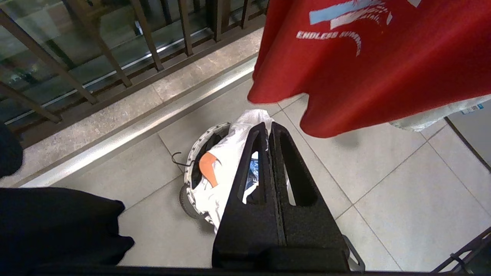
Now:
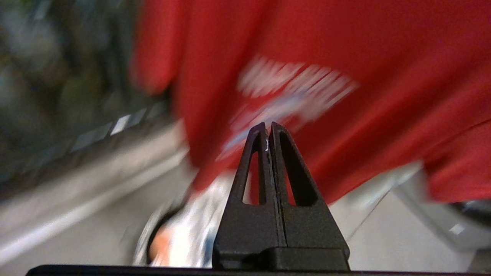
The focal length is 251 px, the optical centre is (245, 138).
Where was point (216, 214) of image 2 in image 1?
hidden
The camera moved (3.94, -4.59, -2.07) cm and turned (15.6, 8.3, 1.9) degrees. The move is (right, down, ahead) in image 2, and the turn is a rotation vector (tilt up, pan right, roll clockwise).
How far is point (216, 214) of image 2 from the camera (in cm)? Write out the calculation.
Same point in image 1: hidden, so can't triangulate
Depth: about 86.9 cm
